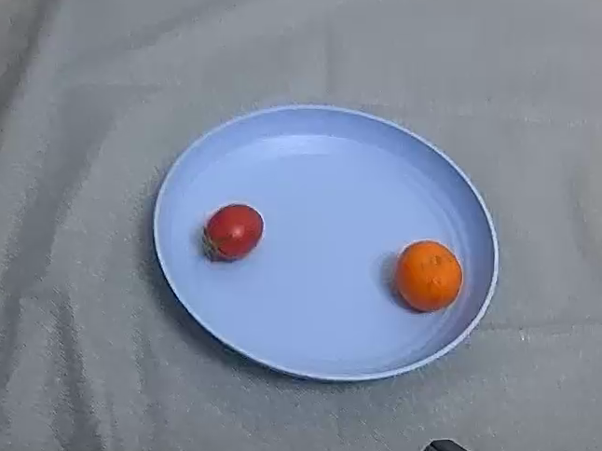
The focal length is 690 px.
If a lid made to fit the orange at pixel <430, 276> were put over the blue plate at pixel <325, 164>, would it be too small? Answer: yes
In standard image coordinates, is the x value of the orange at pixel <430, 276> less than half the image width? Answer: no
